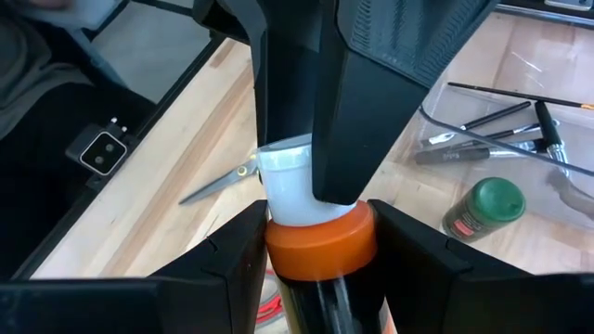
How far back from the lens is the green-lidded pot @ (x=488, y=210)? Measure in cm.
20.3

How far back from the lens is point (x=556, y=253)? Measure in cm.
27.1

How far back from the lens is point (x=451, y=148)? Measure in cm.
32.5

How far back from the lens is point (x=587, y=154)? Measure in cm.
30.9

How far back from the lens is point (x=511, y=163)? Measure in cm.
31.3

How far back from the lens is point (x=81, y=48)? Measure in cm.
82.6

